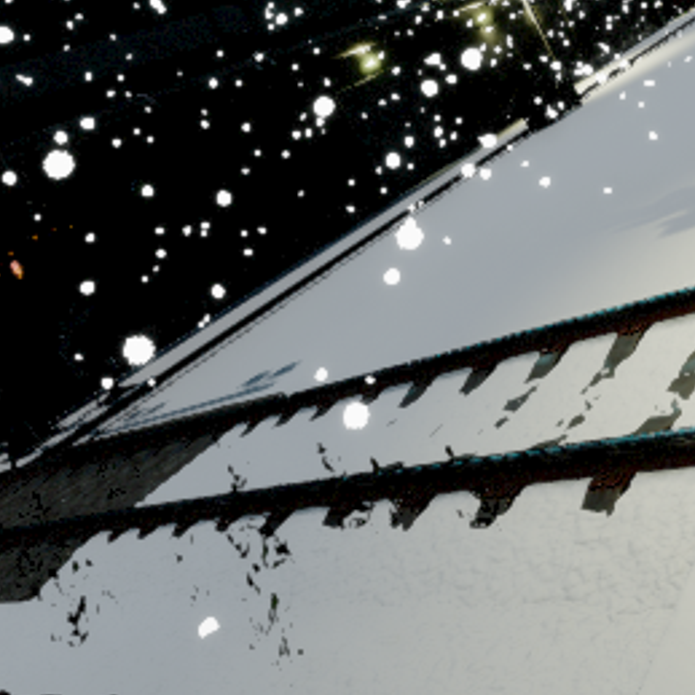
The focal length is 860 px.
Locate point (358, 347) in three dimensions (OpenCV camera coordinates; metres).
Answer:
(0.23, -0.13, 13.19)

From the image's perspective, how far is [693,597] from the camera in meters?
3.80

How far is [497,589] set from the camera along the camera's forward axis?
5058 millimetres

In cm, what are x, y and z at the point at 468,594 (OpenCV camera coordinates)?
(73, 133, 526)

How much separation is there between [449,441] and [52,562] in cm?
573

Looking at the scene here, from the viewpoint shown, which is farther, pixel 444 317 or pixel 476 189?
pixel 476 189

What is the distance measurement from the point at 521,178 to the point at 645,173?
7330 millimetres

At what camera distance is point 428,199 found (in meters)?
26.3

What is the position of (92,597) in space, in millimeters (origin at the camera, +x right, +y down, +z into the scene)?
(-2327, 2200, 9299)

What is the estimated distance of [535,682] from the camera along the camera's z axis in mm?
4109

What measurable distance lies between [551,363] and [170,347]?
17.3m

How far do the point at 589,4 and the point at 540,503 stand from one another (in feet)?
148

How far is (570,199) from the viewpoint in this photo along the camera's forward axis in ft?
49.2

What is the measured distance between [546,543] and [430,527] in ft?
3.85

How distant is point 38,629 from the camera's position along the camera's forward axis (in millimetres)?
9007

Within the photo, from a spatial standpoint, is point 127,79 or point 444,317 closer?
point 444,317

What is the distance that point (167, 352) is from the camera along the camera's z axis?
22.8 metres

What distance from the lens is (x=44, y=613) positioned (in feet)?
31.2

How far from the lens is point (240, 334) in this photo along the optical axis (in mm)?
20753

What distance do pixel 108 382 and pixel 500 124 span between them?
2630 cm
